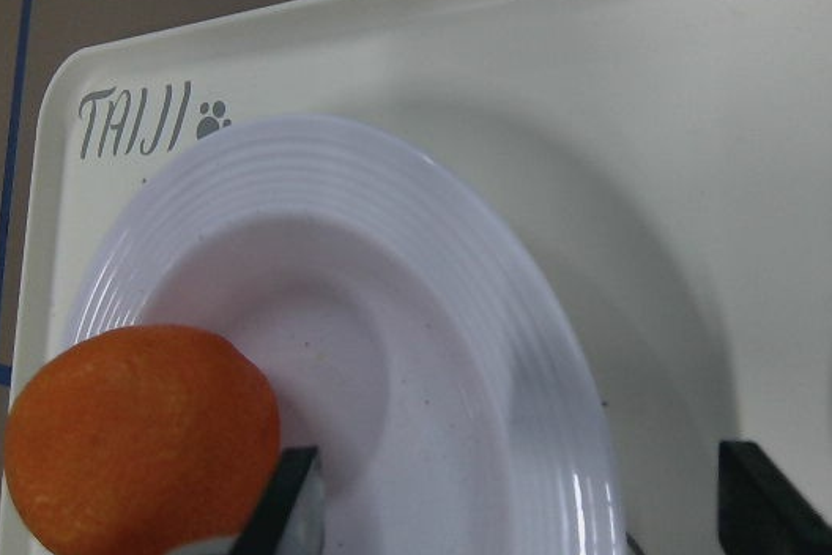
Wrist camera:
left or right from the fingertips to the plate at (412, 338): left
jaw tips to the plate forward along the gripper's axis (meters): 0.07
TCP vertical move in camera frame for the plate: up
